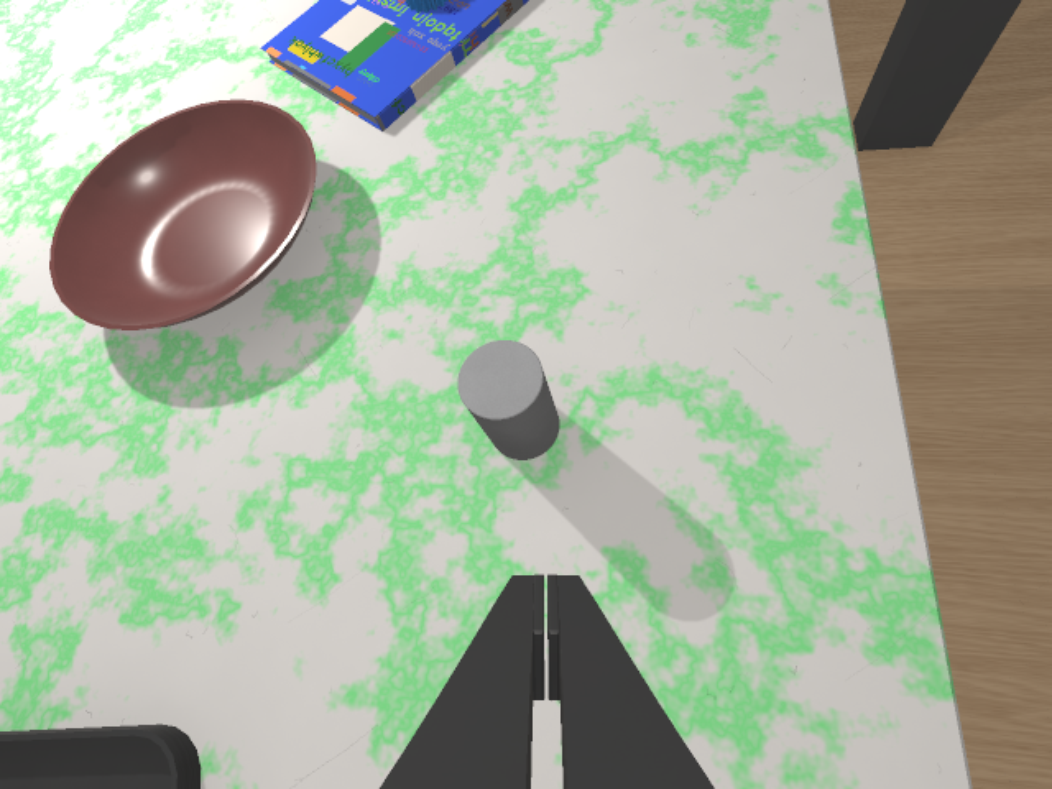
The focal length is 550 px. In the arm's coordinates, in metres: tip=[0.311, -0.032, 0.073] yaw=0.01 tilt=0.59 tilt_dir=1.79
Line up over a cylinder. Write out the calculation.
Cylinder: at (510, 398)
Spot straight below the gripper: (587, 617)
Offset right in the picture ≈ -0.024 m
Offset up in the picture ≈ 0.080 m
Picture right, in the arm's axes = (cos(yaw), sin(yaw)) = (cos(0.01), sin(0.01)) = (1.000, 0.010)
Picture up, in the arm's axes = (-sin(yaw), cos(yaw)) = (-0.010, 1.000)
Move = offset right · picture right + offset up · picture up = -0.024 · (1.000, 0.010) + 0.080 · (-0.010, 1.000) = (-0.025, 0.080) m
Target = tip + move = (0.311, -0.032) + (-0.025, 0.080) = (0.286, 0.048) m
Distance to move = √((-0.025)² + 0.080²) = 0.084 m
Lined up before moving (within 0.02 m)? 0.084 ≥ 0.02, so no
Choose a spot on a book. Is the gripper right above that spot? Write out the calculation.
Book: at (382, 50)
Spot straight below the gripper: (587, 617)
Offset right in the picture ≈ -0.133 m
Offset up in the picture ≈ 0.379 m
Picture right, in the arm's axes = (cos(yaw), sin(yaw)) = (cos(0.01), sin(0.01)) = (1.000, 0.010)
Picture up, in the arm's axes = (-sin(yaw), cos(yaw)) = (-0.010, 1.000)
Move = offset right · picture right + offset up · picture up = -0.133 · (1.000, 0.010) + 0.379 · (-0.010, 1.000) = (-0.137, 0.378) m
Target = tip + move = (0.311, -0.032) + (-0.137, 0.378) = (0.174, 0.346) m
Distance to move = √((-0.137)² + 0.378²) = 0.402 m
Lined up (within 0.02 m)? 0.402 ≥ 0.02, so no
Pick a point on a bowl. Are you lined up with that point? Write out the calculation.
Bowl: at (184, 216)
Spot straight below the gripper: (587, 617)
Offset right in the picture ≈ -0.265 m
Offset up in the picture ≈ 0.254 m
Picture right, in the arm's axes = (cos(yaw), sin(yaw)) = (cos(0.01), sin(0.01)) = (1.000, 0.010)
Picture up, in the arm's axes = (-sin(yaw), cos(yaw)) = (-0.010, 1.000)
Move = offset right · picture right + offset up · picture up = -0.265 · (1.000, 0.010) + 0.254 · (-0.010, 1.000) = (-0.268, 0.251) m
Target = tip + move = (0.311, -0.032) + (-0.268, 0.251) = (0.043, 0.219) m
Distance to move = √((-0.268)² + 0.251²) = 0.367 m
Lined up (within 0.02 m)? 0.367 ≥ 0.02, so no
